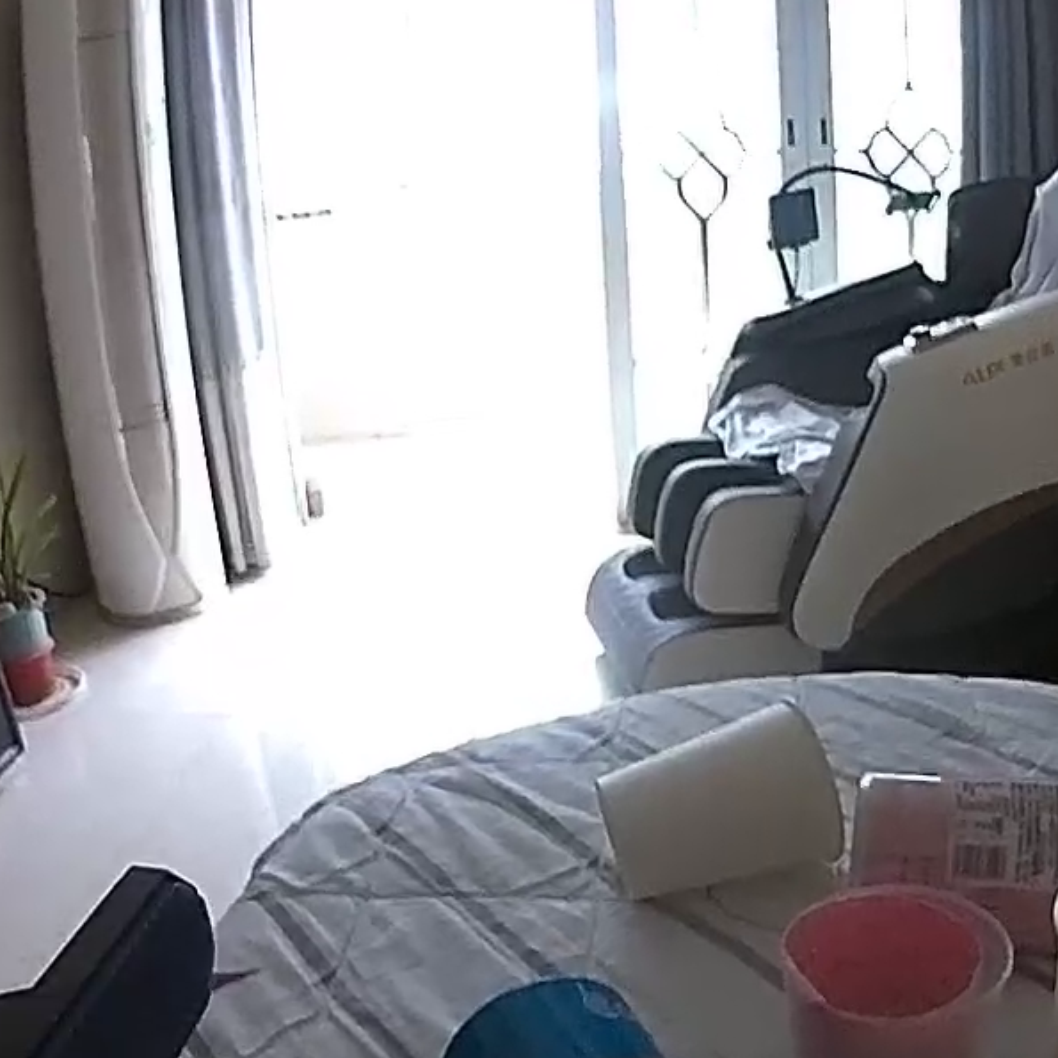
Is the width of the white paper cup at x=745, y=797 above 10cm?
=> no
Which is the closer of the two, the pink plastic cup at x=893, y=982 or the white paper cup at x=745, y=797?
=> the pink plastic cup
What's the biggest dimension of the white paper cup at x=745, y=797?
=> 9.0cm
